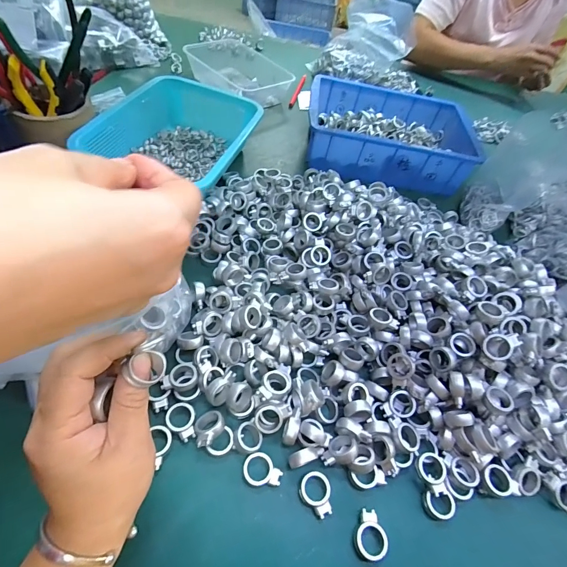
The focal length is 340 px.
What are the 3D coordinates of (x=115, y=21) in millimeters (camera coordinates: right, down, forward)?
(-336, -526, 678)

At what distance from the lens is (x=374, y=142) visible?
0.552 m

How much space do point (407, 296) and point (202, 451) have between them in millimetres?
274

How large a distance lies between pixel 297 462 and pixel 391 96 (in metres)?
0.671

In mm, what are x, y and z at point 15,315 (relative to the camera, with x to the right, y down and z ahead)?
(-72, 9, 90)

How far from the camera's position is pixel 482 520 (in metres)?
0.305

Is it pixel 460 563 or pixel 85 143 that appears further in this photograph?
pixel 85 143

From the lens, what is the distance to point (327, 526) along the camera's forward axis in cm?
28.4

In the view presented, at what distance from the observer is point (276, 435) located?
0.320m

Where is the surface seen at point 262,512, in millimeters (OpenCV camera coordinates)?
(-17, 192, 284)

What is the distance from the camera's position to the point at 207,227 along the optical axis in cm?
45.0

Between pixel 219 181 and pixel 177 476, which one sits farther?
pixel 219 181

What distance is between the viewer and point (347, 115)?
2.166ft

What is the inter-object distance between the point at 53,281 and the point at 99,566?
0.191 metres

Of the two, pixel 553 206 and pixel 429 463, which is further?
pixel 553 206

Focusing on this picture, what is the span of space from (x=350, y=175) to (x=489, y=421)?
1.417 ft

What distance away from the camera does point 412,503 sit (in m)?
0.305

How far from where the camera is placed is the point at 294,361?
352 millimetres

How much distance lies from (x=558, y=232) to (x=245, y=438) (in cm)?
53.8

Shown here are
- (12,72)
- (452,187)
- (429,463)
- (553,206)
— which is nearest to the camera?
(429,463)

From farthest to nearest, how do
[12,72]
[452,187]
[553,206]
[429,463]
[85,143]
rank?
[452,187] → [553,206] → [85,143] → [12,72] → [429,463]

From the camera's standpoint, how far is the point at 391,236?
452 mm

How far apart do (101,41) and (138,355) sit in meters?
0.747
